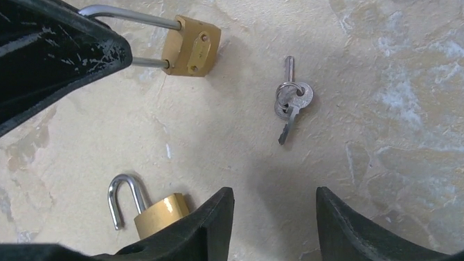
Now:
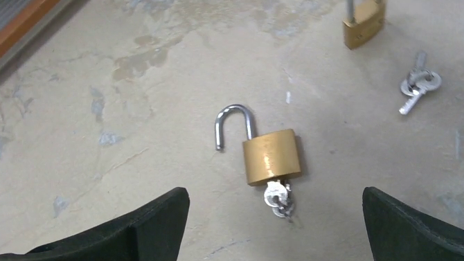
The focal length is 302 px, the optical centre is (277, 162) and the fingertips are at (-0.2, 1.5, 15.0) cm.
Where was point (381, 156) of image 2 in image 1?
[274, 198]
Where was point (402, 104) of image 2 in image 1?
[280, 131]
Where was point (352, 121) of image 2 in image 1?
[236, 163]
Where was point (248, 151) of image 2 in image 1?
[141, 228]
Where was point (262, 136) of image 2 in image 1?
[151, 206]
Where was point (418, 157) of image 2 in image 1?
[312, 191]
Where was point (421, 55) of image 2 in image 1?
[288, 61]
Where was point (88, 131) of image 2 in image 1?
[5, 234]
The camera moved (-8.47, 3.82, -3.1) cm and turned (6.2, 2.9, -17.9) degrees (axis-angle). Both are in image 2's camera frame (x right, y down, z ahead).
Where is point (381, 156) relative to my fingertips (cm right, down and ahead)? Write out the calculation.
Same point in image 1: (274, 198)
Lens distortion: small
Corrected for the turn = (274, 198) rotated by (-6.2, -2.9, 17.9) degrees = (242, 226)
Shift in x = 242 - 381 = -139 px
Pixels from centre = 242 - 277 = -35 px
Depth = (focal length * move right - pixels from centre * move ahead) / shift = (302 * (-8.47) - (-35) * (-3.1)) / (-139) = (-2557.94 - 108.5) / (-139) = -2666.44 / (-139) = 19.2 cm
Right of the camera = (x - centre x) * depth / focal length = (381 - 277) * 19.2 / 302 = 6.6 cm
Down from the camera = (y - centre y) * depth / focal length = (156 - 162) * 19.2 / 302 = -0.4 cm
From the fingertips = (right, down, depth) - fingertips = (6.6, -0.4, 19.2) - (-0.2, 1.5, 15.0) = (6.8, -1.9, 4.2) cm
Between the fingers? no
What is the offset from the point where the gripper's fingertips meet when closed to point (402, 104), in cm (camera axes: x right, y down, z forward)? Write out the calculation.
Same point in image 1: (280, 131)
Lens distortion: small
Corrected for the turn = (280, 131) rotated by (-6.2, -2.9, 17.9) degrees = (269, 163)
Shift in x = 269 - 402 = -133 px
Pixels from centre = 269 - 277 = -8 px
Depth = (focal length * move right - pixels from centre * move ahead) / shift = (302 * (-8.47) - (-8) * (-3.1)) / (-133) = (-2557.94 - 24.8) / (-133) = -2582.74 / (-133) = 19.4 cm
Right of the camera = (x - centre x) * depth / focal length = (402 - 277) * 19.4 / 302 = 8.0 cm
Down from the camera = (y - centre y) * depth / focal length = (104 - 162) * 19.4 / 302 = -3.7 cm
From the fingertips = (right, down, depth) - fingertips = (8.0, -3.7, 19.4) - (-0.2, 1.5, 15.0) = (8.2, -5.2, 4.4) cm
Between the fingers? no
